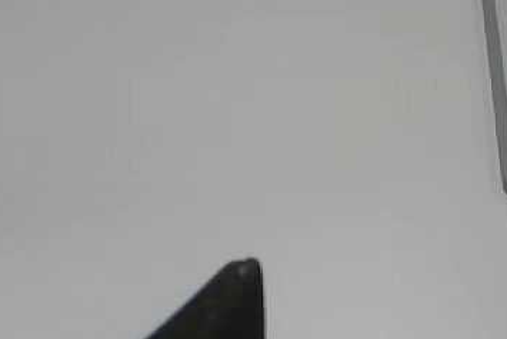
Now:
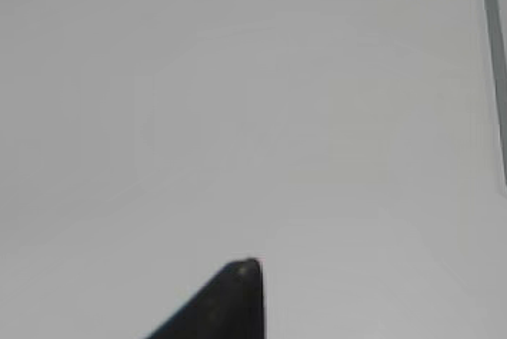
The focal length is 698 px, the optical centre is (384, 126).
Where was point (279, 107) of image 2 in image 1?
[276, 108]
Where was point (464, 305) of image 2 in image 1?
[462, 305]
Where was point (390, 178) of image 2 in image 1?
[387, 178]
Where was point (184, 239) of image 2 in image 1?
[182, 240]
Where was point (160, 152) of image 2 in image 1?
[157, 153]
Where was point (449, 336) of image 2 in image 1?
[446, 336]
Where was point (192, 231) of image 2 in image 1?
[189, 231]
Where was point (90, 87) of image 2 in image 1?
[87, 88]
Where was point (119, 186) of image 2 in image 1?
[116, 187]
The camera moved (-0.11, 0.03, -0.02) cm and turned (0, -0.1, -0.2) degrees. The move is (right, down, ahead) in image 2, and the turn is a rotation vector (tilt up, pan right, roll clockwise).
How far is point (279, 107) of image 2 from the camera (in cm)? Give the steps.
Same point in image 1: (276, 108)
Lens distortion: small
Corrected for the turn = (276, 108) rotated by (0, 0.1, 0.2) degrees = (277, 108)
Parallax in x = 277 - 279 = -2 px, too small to triangulate
Depth ≈ 46.1 cm
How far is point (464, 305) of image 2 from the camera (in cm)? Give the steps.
Same point in image 1: (462, 305)
Lens distortion: small
Corrected for the turn = (462, 305) rotated by (0, 0.1, 0.2) degrees = (463, 305)
Parallax in x = 463 - 464 = -1 px, too small to triangulate
Depth ≈ 36.2 cm
